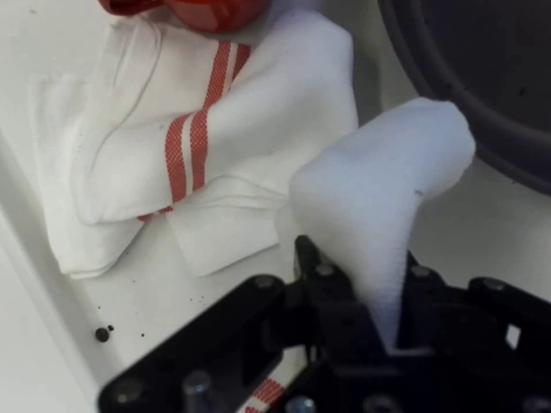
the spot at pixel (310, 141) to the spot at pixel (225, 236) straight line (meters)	0.088
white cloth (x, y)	(382, 166)
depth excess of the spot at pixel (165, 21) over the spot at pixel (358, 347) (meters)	0.183
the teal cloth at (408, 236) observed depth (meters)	no teal cloth in view
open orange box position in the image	open orange box not found
